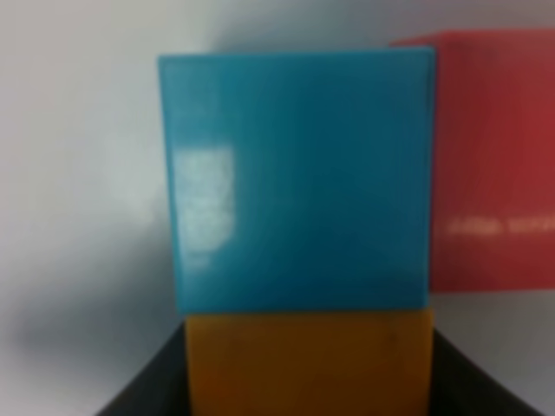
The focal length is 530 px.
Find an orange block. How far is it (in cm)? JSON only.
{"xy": [308, 364], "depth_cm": 9.0}
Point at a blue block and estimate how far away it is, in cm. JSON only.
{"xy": [295, 182], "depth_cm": 8.1}
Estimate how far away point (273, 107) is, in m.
0.078
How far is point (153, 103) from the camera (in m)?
0.118
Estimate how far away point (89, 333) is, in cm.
12.9
